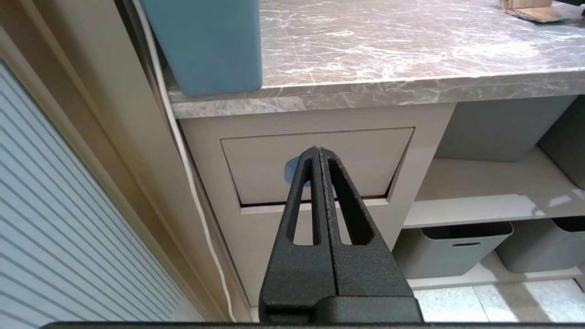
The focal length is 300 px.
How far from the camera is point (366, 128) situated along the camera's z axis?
45.9cm

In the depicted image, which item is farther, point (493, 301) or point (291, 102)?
point (493, 301)

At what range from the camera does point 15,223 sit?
27.7 cm

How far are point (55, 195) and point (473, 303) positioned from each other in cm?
119.9

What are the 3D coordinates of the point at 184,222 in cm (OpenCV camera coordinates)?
(-19.5, 9.7, 53.7)

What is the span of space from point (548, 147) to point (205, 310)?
104.1 centimetres

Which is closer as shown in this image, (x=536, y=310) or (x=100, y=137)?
(x=100, y=137)

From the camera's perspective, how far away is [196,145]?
18.08 inches

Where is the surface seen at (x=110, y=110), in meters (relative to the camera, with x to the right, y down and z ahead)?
(-0.210, -0.066, 0.343)

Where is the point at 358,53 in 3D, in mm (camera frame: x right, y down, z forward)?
(89, -157, 407)

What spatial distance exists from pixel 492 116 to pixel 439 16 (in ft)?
1.124

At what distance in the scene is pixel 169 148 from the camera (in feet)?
1.299

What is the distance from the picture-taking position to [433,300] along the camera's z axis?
1.021 meters

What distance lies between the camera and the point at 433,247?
83.4 centimetres

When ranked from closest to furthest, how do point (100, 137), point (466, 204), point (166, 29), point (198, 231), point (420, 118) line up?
point (166, 29)
point (100, 137)
point (420, 118)
point (198, 231)
point (466, 204)

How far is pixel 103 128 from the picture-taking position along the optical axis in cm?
35.3

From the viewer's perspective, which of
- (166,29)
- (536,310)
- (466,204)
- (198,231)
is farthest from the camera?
(536,310)

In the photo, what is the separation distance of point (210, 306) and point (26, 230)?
1.970 feet

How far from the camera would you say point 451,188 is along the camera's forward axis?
0.774m

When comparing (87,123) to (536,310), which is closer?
(87,123)

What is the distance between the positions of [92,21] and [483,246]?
0.995 meters

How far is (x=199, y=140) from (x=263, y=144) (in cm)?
9.8

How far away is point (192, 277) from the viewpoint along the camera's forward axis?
674mm
